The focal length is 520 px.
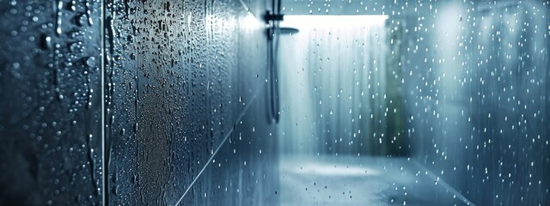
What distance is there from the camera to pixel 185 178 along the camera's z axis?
866 millimetres

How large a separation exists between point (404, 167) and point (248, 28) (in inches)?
42.0

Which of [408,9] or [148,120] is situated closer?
[148,120]

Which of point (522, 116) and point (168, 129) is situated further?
point (522, 116)

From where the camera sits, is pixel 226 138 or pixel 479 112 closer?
pixel 226 138

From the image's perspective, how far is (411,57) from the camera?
227 centimetres

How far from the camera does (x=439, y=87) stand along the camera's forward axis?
226 cm

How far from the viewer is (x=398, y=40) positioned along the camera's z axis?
227 cm

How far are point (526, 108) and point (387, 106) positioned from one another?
552mm

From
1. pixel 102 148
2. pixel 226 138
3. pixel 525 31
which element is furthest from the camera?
pixel 525 31

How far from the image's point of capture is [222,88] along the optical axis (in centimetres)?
120

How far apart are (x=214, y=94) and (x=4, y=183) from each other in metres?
0.78

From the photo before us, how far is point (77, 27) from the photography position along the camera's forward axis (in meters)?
0.42

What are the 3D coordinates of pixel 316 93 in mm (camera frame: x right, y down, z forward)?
(187, -44, 2348)

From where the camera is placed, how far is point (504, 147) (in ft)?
6.95

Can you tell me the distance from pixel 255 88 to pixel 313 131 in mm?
541

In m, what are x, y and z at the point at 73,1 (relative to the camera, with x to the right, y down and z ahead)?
(-0.16, -0.08, 0.41)

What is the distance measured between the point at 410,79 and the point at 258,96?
71 centimetres

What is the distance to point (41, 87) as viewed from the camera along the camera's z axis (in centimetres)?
36

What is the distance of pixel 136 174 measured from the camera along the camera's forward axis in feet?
1.98

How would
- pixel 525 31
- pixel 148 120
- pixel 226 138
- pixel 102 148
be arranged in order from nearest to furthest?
pixel 102 148
pixel 148 120
pixel 226 138
pixel 525 31

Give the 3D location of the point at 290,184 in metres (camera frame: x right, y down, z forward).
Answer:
(0.07, 0.38, 2.40)

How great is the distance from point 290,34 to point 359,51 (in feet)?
1.04
